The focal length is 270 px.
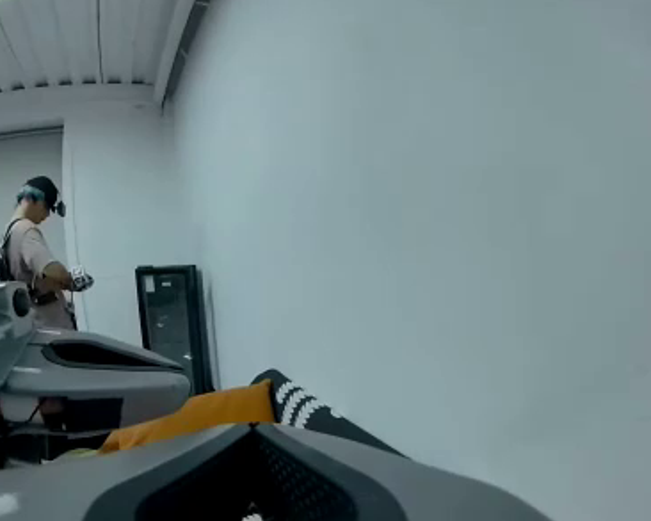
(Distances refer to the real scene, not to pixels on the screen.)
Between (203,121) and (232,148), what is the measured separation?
57.4cm

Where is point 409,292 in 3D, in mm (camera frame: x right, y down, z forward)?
(161, 58, 512)

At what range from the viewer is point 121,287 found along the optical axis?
1935 mm

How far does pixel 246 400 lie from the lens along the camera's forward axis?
2.319 feet

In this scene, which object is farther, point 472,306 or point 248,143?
point 248,143

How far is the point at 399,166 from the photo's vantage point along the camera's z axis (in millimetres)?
520

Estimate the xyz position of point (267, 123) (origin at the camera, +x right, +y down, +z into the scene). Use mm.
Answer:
(-182, -482, 891)

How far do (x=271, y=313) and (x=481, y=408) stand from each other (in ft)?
2.33

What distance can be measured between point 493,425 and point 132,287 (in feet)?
8.40

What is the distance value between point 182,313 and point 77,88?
2.51 m

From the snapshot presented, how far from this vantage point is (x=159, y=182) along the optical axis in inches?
85.39

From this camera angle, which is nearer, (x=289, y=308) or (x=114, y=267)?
(x=289, y=308)

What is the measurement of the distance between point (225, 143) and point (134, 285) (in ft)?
5.39

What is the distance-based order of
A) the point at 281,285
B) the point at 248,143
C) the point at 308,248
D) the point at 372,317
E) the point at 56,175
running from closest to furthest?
the point at 372,317 → the point at 308,248 → the point at 281,285 → the point at 248,143 → the point at 56,175

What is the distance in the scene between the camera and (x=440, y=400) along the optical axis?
44.7 cm

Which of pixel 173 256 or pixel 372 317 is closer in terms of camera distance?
pixel 372 317

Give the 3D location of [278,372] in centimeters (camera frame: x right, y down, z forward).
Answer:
(-15.5, 39.1, 87.4)

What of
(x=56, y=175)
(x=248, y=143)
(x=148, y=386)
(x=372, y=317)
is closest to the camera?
(x=148, y=386)

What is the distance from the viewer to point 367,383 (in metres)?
0.58

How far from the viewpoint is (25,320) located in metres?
0.09

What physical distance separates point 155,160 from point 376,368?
260.7cm

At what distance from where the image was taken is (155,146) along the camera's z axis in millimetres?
2175

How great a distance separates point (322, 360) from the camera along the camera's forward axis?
70.7 cm
